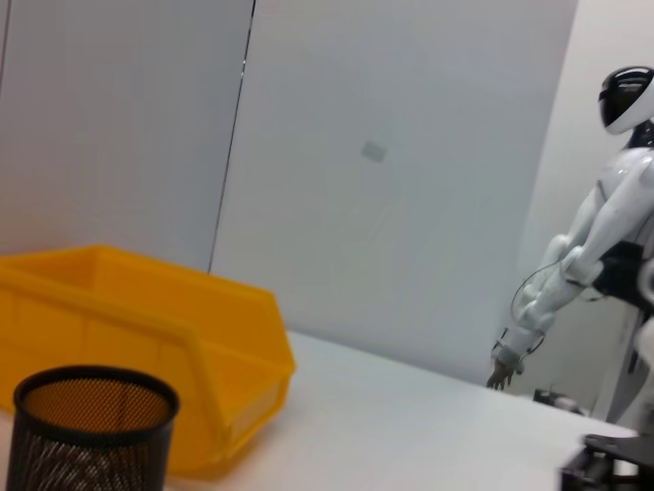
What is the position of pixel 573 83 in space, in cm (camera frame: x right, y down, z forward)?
(99.3, -64.7, 246.3)

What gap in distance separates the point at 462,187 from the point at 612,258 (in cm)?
121.8

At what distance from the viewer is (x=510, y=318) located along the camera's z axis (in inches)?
78.05

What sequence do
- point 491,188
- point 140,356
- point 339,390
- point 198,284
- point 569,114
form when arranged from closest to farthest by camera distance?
point 140,356 < point 198,284 < point 339,390 < point 491,188 < point 569,114

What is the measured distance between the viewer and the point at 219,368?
1.822 feet

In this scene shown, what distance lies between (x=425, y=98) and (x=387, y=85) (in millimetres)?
51

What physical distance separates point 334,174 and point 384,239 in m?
0.11

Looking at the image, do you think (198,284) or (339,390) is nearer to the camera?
(198,284)

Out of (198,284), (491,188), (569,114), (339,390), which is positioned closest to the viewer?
(198,284)

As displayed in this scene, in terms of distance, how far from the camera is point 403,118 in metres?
0.80

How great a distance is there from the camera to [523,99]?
0.76 meters

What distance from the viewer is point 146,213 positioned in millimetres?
699

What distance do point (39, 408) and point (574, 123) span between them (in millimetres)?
2487

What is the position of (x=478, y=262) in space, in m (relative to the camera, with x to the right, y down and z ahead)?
(0.201, 0.018, 0.789)

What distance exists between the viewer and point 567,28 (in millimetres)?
738

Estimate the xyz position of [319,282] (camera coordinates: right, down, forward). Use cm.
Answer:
(-0.1, 4.7, 84.4)

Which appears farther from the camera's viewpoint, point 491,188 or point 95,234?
point 491,188

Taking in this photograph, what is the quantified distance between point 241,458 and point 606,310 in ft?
7.03

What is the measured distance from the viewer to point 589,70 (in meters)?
2.45

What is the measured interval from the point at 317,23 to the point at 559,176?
1.93m

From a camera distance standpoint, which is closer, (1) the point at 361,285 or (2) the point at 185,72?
(2) the point at 185,72

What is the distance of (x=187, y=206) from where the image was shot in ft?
2.57

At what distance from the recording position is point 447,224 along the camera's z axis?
79.4 cm
